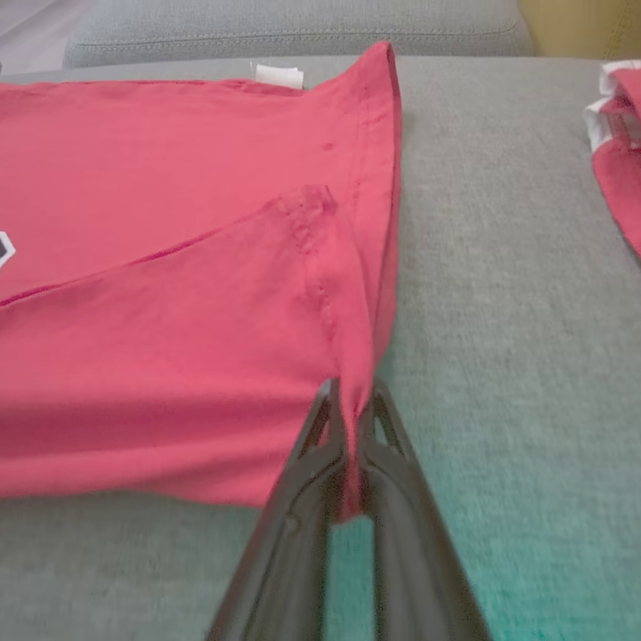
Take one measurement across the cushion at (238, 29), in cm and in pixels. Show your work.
Actual size ≈ 51.0 cm
Endpoints: (71, 34), (523, 21)
Size in the image = √((523 - 71)² + (34 - 21)²) = 452 px
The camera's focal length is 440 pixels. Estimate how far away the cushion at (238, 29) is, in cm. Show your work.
Distance = focal length · actual size / size in the image = 440 · 51.0 / 452 = 49.6 cm
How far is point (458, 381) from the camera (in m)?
0.13
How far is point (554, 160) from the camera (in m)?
0.20
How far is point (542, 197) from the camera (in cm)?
18.2
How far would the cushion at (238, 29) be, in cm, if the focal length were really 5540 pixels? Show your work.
Distance = focal length · actual size / size in the image = 5540 · 51.0 / 452 = 625.1 cm
